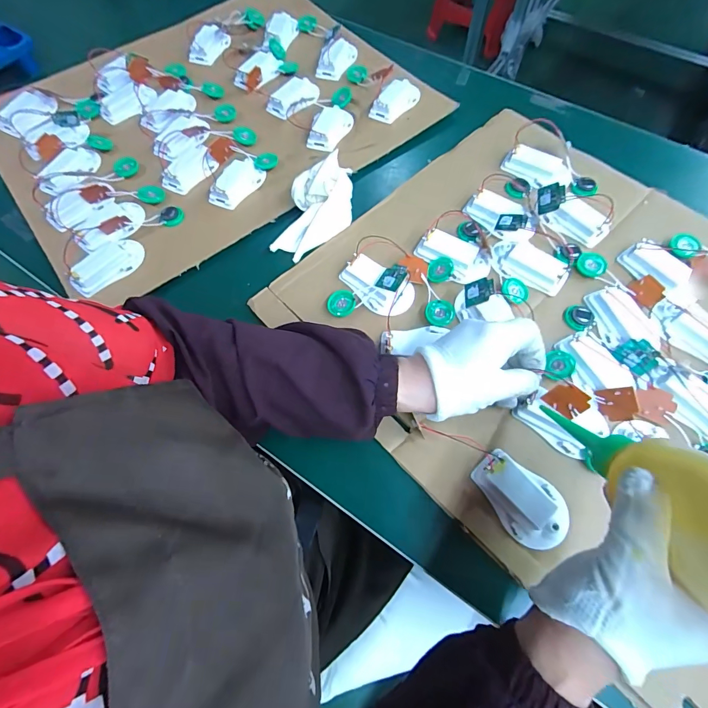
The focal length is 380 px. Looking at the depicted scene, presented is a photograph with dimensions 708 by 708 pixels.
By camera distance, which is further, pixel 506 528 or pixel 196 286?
pixel 196 286

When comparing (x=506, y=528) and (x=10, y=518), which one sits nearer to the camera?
(x=10, y=518)

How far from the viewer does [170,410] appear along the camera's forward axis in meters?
0.214

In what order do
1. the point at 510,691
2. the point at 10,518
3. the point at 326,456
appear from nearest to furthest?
the point at 10,518 → the point at 510,691 → the point at 326,456

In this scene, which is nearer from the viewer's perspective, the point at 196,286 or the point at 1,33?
the point at 196,286

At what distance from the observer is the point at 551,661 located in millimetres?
200

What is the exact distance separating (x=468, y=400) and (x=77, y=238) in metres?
0.457

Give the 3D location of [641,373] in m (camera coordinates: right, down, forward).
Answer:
(0.263, 0.018, 0.346)

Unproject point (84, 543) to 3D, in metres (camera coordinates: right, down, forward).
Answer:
(-0.109, 0.076, 0.152)

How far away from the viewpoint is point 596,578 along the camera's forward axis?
0.639 feet

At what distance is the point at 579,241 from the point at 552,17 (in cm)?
172.9

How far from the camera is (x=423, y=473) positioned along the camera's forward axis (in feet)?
1.085

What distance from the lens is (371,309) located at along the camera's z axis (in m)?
0.393

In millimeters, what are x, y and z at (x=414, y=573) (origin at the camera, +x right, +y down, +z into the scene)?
(78, 282, 485)

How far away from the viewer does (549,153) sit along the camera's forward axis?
1.470 ft

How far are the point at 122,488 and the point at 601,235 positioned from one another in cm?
48.6

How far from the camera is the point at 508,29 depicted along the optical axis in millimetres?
1466

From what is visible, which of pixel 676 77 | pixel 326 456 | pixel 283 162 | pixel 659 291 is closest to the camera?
pixel 326 456

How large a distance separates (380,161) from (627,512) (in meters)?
0.444

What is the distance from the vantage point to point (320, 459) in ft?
1.107

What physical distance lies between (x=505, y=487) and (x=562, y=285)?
0.220 metres

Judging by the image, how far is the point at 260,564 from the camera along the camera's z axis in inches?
8.11

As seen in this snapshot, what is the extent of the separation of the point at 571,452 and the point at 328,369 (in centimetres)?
22.2
